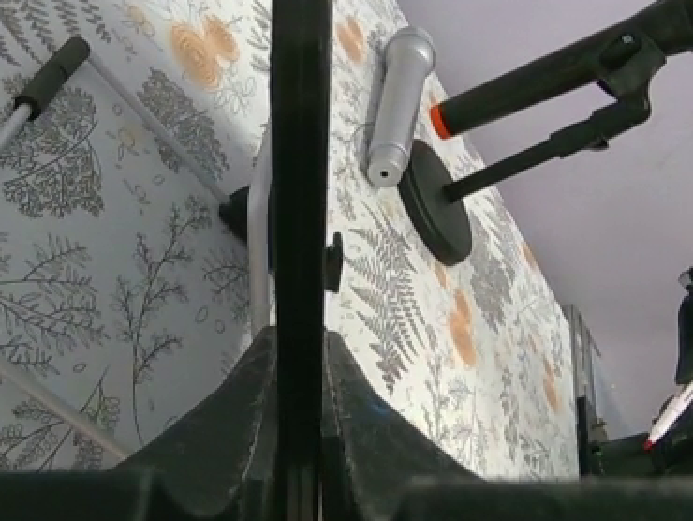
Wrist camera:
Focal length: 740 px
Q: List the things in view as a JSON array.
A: ["silver cylinder", "black stand with round base", "black tube with orange tip", "patterned tablecloth", "black vertical bar", "thin rods with black fittings", "white pen-like object with red tip"]
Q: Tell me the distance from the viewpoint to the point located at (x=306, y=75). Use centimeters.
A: 7.4 cm
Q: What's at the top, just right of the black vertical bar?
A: a silver cylinder
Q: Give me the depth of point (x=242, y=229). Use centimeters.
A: 35.4 cm
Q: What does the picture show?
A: A tilted close view of a surface with a leaf and flower pattern, holding a silver cylinder and a black stand with a round base, with a black bar running down the middle of the view.
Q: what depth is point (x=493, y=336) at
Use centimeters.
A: 66.5 cm
